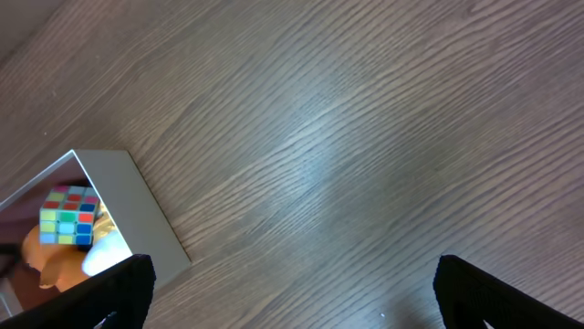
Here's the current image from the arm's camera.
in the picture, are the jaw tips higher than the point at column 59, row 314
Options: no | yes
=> yes
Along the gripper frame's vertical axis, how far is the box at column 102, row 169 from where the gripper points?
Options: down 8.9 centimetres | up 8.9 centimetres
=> down 8.9 centimetres
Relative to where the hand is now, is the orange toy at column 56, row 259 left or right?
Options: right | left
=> left
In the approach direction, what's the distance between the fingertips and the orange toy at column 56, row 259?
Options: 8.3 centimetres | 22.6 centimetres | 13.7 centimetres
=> 22.6 centimetres
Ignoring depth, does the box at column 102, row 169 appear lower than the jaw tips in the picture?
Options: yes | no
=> no
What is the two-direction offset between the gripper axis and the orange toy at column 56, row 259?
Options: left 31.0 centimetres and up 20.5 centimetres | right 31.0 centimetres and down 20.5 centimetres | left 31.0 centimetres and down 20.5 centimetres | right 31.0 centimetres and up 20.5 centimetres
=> left 31.0 centimetres and down 20.5 centimetres
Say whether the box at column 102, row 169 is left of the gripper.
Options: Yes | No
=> Yes
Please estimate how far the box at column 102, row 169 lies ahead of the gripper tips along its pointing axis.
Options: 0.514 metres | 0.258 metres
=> 0.258 metres
